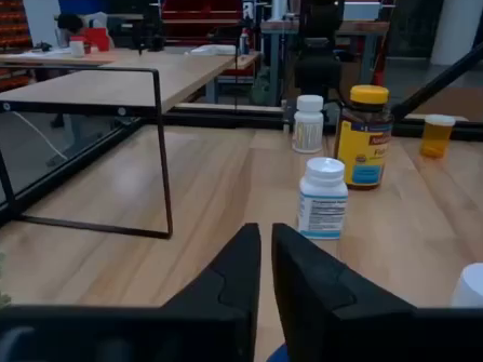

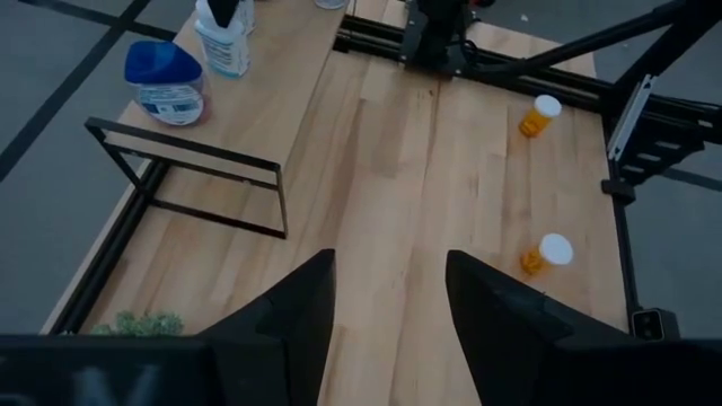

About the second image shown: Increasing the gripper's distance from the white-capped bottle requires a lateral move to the right.
